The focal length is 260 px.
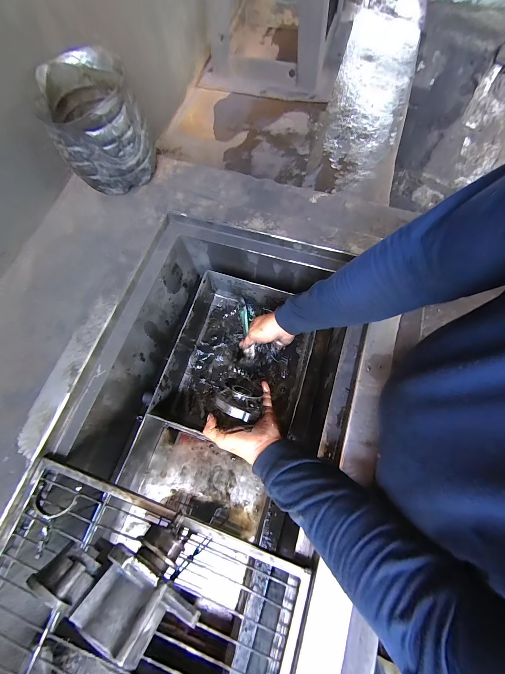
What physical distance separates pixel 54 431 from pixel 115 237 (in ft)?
1.204

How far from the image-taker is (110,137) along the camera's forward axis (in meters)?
0.448

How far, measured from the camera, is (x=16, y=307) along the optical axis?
48.3 centimetres

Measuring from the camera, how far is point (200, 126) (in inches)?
32.24

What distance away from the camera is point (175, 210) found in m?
0.542

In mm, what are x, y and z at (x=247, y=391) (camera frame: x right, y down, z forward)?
(-10, 107, 514)

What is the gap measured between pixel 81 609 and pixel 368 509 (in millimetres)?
313

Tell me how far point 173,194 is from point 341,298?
0.416 meters

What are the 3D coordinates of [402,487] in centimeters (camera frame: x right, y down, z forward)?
(15.7, 15.7, 27.4)

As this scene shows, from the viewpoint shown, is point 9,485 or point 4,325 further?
point 4,325

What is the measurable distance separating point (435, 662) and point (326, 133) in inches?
40.54

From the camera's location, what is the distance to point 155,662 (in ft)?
1.085

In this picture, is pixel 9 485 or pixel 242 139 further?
pixel 242 139

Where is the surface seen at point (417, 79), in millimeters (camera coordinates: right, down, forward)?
(635, -990, 1012)

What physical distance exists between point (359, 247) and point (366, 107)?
641 mm

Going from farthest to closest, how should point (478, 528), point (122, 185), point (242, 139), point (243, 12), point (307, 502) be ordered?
point (243, 12)
point (242, 139)
point (122, 185)
point (307, 502)
point (478, 528)

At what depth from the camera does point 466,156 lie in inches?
43.66

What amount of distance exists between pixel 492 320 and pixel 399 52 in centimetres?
117.5

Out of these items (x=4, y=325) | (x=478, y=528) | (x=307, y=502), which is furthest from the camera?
(x=4, y=325)

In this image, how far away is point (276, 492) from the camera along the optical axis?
0.361 meters

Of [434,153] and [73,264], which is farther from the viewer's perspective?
[434,153]

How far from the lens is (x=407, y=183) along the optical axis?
1.389 m

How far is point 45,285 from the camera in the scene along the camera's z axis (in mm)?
500
